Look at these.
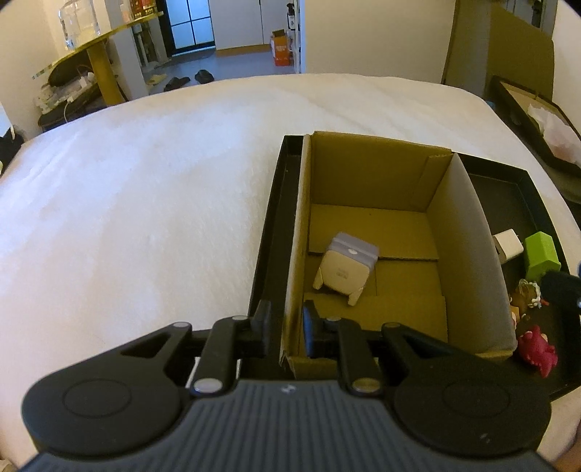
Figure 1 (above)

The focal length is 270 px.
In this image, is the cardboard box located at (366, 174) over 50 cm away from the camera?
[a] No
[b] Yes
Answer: [a]
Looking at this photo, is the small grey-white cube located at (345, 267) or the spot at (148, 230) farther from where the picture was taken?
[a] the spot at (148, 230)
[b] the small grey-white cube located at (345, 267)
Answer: [a]
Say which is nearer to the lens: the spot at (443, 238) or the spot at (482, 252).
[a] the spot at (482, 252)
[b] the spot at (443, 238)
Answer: [a]
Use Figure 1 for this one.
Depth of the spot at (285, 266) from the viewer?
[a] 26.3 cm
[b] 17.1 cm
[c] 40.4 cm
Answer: [a]
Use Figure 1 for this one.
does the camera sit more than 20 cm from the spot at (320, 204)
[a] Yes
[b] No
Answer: [a]
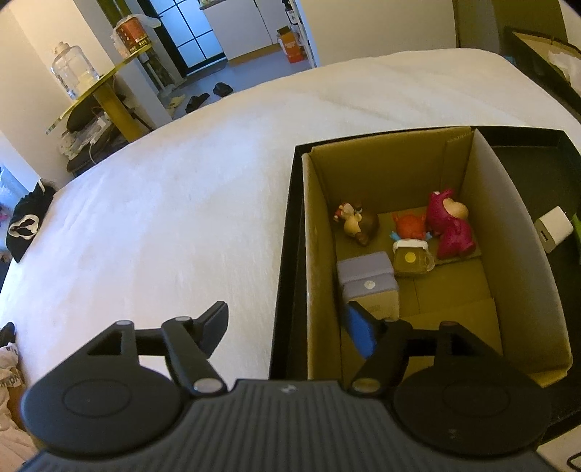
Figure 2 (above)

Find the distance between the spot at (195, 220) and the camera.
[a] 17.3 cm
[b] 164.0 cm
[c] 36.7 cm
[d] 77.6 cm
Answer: [c]
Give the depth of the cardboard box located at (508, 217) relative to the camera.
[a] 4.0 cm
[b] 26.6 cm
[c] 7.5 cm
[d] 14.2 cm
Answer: [d]
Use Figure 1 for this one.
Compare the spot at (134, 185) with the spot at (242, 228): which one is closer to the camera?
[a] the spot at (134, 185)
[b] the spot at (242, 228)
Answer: [b]
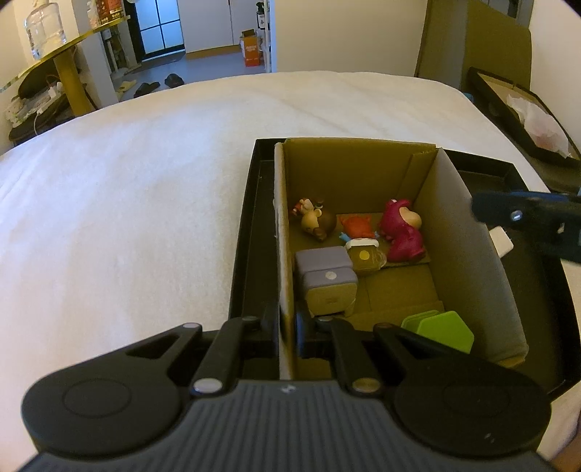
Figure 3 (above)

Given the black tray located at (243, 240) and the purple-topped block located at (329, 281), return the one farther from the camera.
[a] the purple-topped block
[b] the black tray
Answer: [b]
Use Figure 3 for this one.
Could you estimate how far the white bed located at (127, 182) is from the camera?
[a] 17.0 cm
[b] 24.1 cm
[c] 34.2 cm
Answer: [c]
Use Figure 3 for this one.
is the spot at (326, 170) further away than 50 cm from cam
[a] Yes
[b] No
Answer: [b]
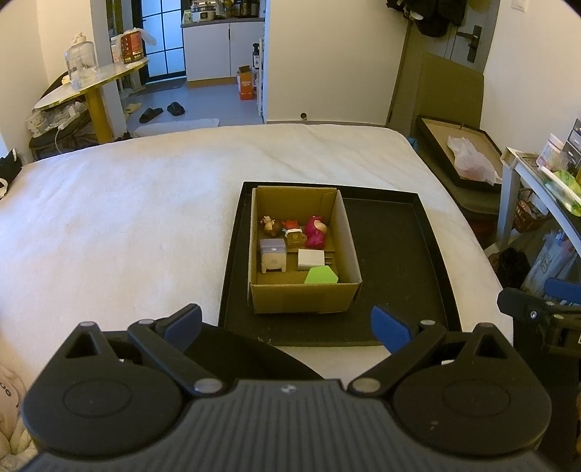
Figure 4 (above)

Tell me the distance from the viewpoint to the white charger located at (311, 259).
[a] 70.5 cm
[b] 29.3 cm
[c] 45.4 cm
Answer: [c]
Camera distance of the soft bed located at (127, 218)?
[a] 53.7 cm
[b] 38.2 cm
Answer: [a]
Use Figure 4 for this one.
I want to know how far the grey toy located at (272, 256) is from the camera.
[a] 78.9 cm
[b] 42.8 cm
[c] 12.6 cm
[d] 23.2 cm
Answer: [b]
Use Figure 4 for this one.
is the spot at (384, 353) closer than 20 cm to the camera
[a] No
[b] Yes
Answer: [a]
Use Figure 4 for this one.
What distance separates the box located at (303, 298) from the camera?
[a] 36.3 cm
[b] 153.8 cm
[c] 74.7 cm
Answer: [a]
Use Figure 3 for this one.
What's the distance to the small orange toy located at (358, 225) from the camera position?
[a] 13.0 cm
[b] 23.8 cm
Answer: [b]
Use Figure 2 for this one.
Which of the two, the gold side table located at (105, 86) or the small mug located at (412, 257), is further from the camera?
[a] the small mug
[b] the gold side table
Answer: [b]
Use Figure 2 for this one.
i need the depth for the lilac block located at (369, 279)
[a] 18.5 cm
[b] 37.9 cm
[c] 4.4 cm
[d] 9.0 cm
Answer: [a]
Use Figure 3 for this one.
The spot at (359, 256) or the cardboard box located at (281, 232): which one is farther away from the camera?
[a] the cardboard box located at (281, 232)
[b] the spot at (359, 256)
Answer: [b]
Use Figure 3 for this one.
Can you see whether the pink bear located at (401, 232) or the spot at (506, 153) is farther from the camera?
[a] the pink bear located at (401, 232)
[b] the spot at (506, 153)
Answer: [b]
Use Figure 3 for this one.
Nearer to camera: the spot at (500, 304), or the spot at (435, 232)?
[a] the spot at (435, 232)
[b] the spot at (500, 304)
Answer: [b]
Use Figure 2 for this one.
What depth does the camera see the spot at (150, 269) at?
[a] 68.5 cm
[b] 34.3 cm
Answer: [b]
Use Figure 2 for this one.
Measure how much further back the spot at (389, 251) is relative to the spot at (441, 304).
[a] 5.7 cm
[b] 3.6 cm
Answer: [b]
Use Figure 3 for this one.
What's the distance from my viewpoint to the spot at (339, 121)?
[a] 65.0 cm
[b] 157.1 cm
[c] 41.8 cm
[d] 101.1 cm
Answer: [c]
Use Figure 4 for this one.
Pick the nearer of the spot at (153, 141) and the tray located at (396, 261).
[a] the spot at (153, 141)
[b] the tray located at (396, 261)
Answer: [b]
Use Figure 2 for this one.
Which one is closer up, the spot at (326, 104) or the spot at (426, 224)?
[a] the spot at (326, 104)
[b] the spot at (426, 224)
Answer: [b]
